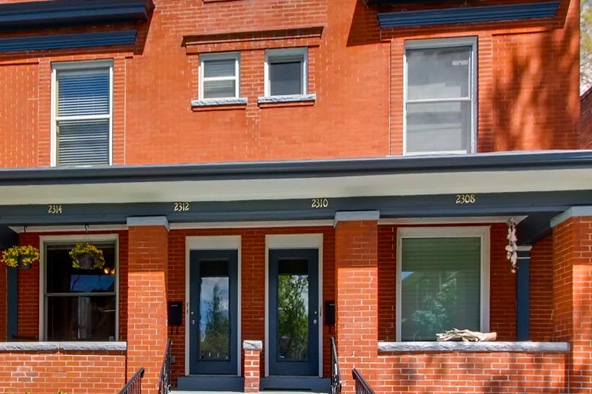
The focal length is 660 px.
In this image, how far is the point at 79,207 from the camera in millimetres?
9831

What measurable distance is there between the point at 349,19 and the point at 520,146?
329 cm

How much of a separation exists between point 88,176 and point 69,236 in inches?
101

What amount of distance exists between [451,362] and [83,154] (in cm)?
653

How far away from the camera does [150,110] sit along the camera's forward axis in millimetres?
10806

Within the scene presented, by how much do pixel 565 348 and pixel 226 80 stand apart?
627cm

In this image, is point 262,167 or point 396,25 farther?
point 396,25

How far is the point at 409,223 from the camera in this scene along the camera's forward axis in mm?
10807

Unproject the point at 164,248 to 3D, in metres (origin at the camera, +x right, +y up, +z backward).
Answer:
(-1.99, -0.77, -9.83)

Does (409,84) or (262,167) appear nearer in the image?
(262,167)

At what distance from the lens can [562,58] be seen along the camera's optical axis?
1084 cm

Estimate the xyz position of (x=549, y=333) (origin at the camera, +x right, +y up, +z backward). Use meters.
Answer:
(3.73, -2.00, -10.91)

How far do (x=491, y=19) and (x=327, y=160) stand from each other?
3.96 metres

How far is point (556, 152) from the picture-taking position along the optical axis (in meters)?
9.08

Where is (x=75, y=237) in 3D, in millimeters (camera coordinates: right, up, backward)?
(-3836, -723, -11156)

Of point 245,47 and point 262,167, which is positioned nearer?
point 262,167

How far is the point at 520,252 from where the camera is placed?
1104cm

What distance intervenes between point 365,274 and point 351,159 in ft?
5.84

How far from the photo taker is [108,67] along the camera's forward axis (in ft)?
36.0

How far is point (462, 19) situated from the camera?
10854mm

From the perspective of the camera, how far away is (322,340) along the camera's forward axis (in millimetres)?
10947
